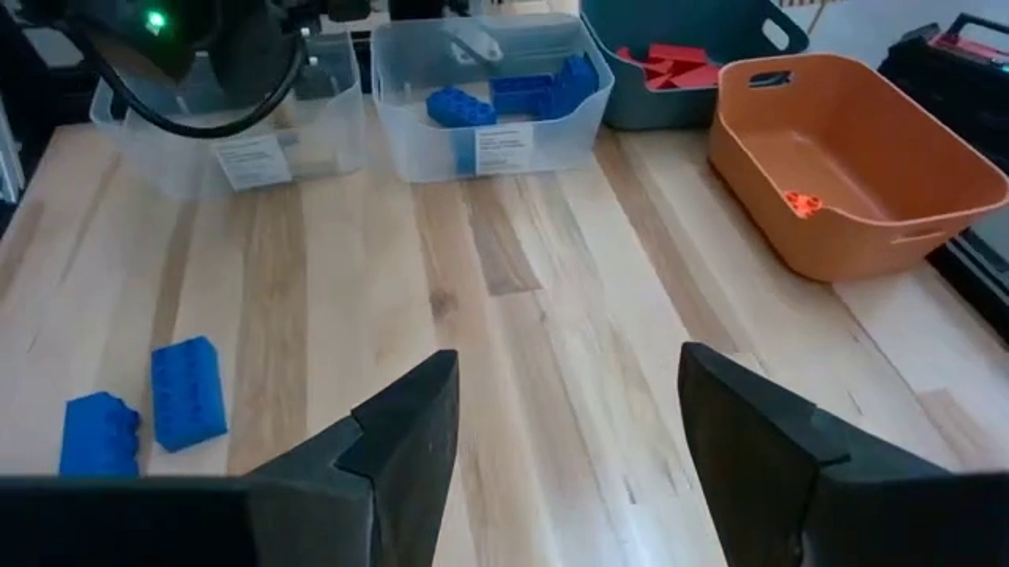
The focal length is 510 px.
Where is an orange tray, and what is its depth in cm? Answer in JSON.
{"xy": [860, 183], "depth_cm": 46.3}
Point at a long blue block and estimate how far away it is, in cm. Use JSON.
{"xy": [457, 109], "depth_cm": 48.3}
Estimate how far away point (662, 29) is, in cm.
56.8
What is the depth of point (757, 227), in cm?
43.6
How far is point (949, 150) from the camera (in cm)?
38.9
